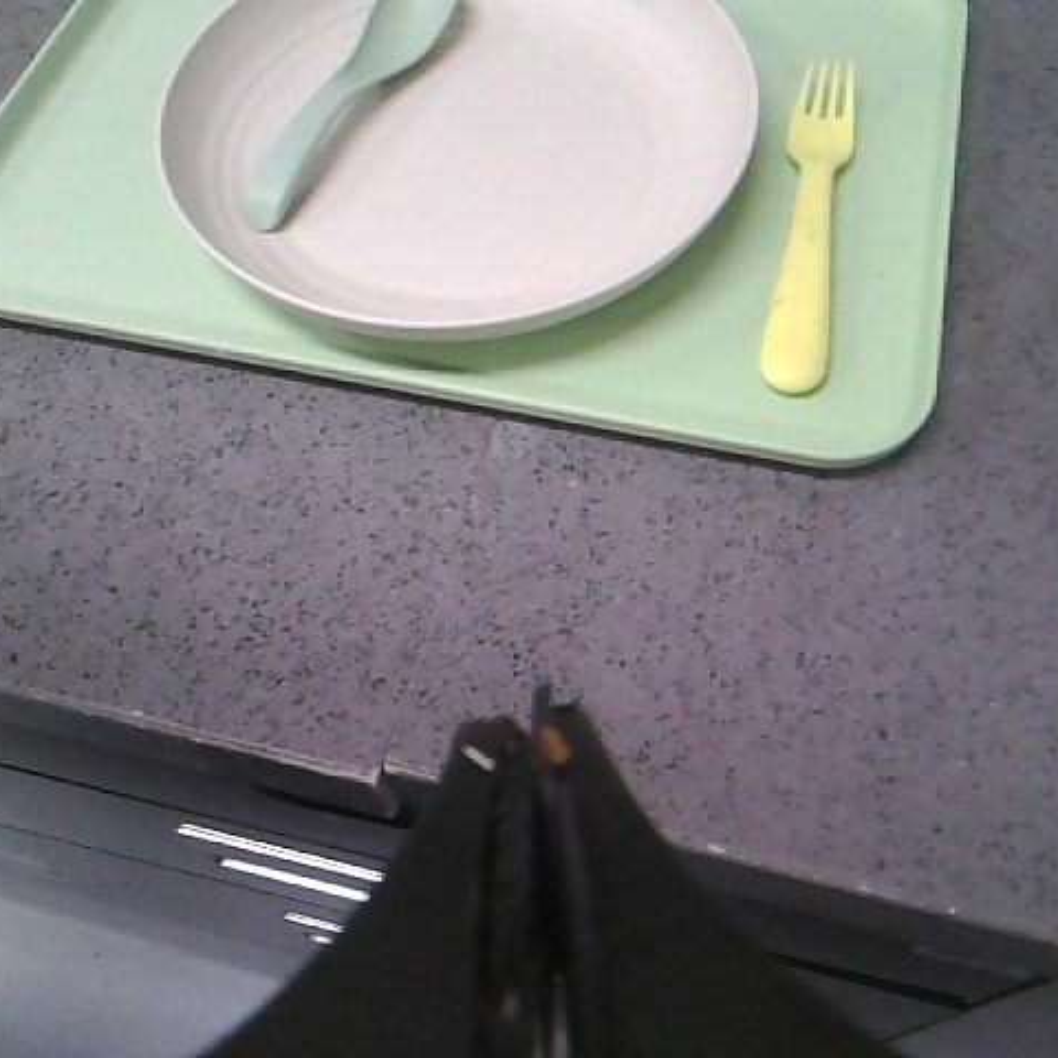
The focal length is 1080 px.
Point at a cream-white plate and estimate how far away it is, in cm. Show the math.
Position in the image: (530, 175)
Edge pixels: (162, 169), (743, 169)
Apparent span = 743 - 162 = 581 px
Real span ≈ 20.9 cm
Depth = focal length * real span / apparent span = 1080 * 20.9 / 581 = 38.9 cm
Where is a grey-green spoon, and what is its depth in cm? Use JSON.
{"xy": [408, 42], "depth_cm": 45.8}
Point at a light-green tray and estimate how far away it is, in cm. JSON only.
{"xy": [56, 230], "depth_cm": 42.5}
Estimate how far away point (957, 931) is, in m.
0.288
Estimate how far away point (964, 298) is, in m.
0.385
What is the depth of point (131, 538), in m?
0.354
